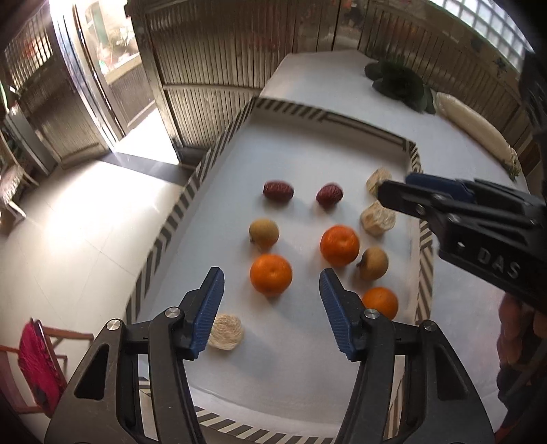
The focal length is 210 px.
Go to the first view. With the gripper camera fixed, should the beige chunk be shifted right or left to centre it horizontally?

left

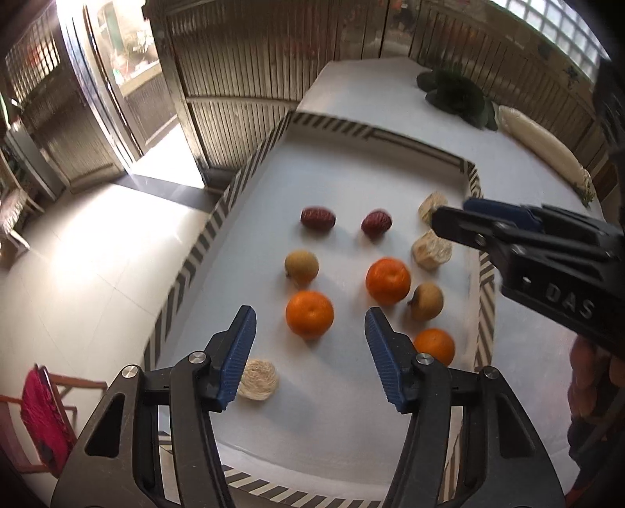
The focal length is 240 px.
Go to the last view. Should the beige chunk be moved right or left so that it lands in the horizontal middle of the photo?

left

